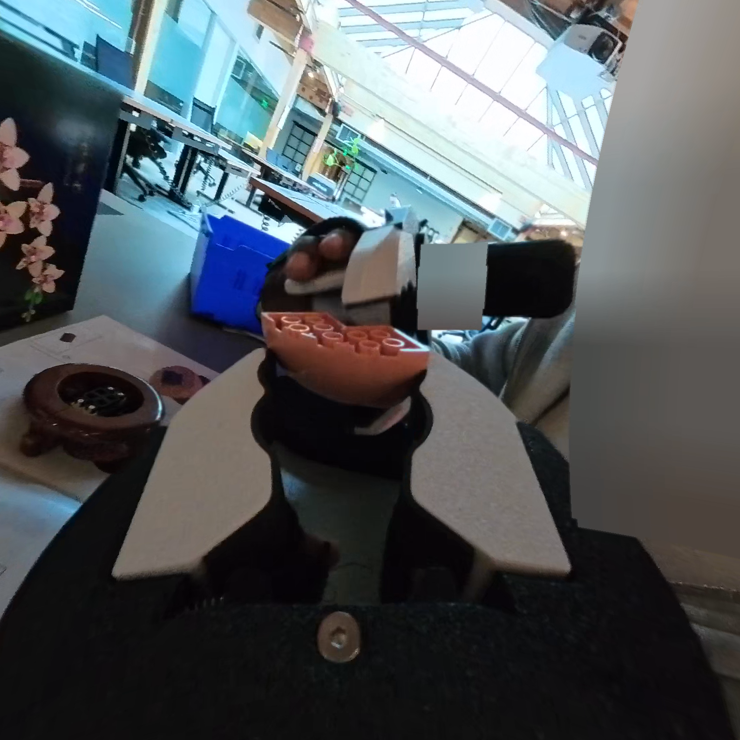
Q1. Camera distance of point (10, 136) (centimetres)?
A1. around 20.3 cm

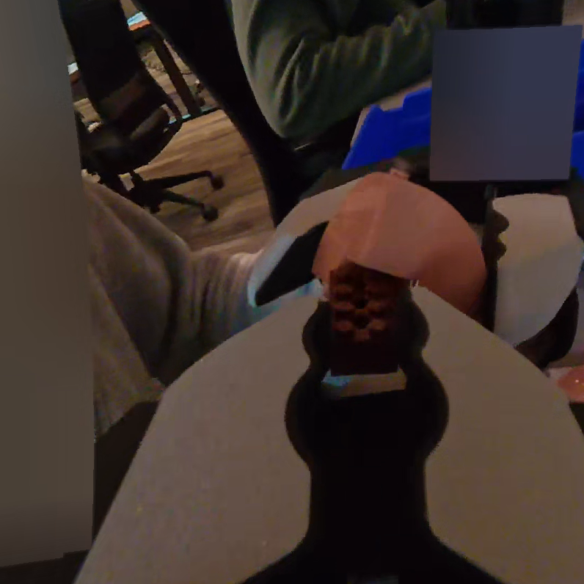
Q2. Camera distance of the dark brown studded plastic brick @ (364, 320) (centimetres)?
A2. around 13.4 cm

